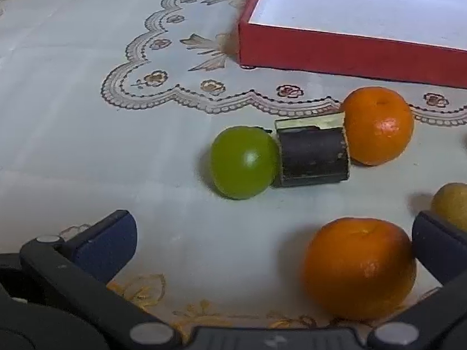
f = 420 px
If I want to set a napkin beside the orange at column 359, row 269 on the side facing the green fruit at column 244, row 153, which side of the orange at column 359, row 269 is that in the image, left or right?
left
If someone pokes the left side of the orange at column 359, row 269 from the camera's perspective, does it slide farther or closer with respect to the green fruit at column 244, row 153?
farther
